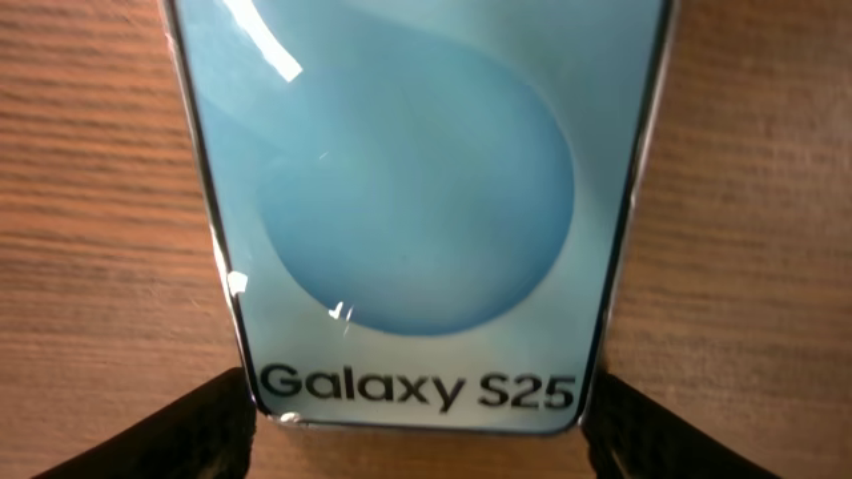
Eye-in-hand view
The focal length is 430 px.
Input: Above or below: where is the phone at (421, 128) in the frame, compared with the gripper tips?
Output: above
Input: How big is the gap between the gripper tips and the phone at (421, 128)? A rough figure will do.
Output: 0.06 metres
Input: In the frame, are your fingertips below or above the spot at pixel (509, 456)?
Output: above
